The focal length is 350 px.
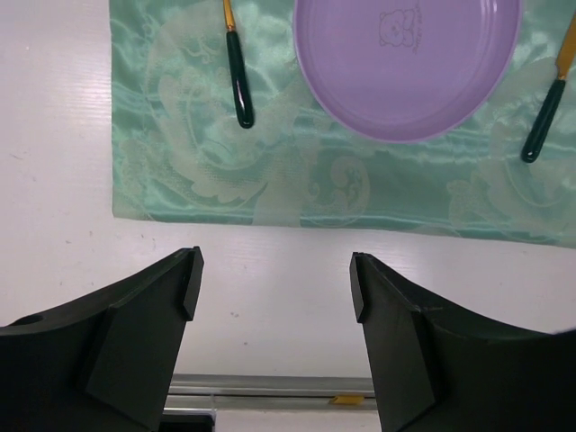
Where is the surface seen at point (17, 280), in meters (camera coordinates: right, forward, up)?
(-0.287, 0.370, -0.065)

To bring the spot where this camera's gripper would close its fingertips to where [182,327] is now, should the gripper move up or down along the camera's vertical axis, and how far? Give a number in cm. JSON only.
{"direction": "down", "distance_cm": 2.5}

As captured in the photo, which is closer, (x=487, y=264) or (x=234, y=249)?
(x=234, y=249)

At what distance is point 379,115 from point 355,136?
0.030 m

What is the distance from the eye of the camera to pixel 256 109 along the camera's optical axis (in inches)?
12.94

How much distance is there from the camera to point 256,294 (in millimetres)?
393

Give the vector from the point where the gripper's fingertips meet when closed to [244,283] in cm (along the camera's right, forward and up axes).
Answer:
(-4.2, 23.9, -5.3)

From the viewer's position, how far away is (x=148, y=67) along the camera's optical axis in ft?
1.027

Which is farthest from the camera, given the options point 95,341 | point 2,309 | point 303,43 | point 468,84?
point 2,309

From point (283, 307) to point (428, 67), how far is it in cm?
28.6

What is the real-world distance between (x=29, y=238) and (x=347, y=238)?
0.330m

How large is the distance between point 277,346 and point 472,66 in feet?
1.174

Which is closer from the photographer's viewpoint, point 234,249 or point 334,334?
point 234,249

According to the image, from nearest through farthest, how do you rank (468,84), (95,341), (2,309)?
(95,341) → (468,84) → (2,309)

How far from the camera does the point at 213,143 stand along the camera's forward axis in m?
0.336

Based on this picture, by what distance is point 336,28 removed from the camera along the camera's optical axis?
0.312 m

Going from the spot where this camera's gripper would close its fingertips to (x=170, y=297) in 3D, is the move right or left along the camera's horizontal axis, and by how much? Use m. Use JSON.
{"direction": "left", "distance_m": 0.034}

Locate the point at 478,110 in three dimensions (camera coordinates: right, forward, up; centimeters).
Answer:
(18.6, 34.2, 10.6)

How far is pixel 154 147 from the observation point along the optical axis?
1.092 ft

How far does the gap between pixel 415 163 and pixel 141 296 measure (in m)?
0.313

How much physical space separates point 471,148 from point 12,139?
44.4 centimetres

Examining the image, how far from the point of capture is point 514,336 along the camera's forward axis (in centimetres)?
6.4

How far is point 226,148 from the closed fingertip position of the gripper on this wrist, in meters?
0.213

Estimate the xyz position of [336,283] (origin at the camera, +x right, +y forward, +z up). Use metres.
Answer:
(0.054, 0.395, -0.072)

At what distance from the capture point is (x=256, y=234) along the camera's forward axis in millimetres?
372

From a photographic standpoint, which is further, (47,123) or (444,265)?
(444,265)

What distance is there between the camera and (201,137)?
33.3cm
